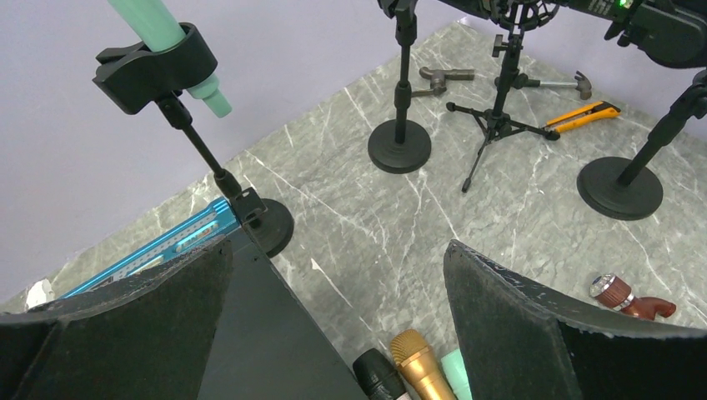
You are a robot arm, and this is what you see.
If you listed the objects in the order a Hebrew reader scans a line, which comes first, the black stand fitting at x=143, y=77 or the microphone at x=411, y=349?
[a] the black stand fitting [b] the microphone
[b] the microphone
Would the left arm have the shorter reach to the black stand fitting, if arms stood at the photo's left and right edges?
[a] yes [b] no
[a] yes
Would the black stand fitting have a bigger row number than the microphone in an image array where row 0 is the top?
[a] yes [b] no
[b] no
